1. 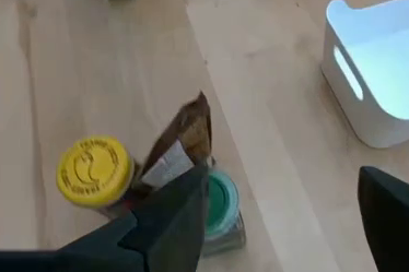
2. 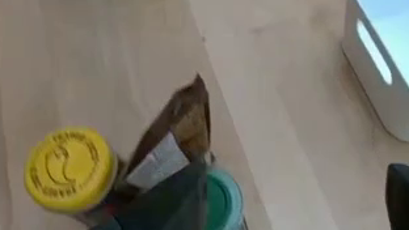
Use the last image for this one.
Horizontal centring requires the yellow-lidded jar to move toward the right.
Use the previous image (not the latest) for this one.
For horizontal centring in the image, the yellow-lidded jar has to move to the right.
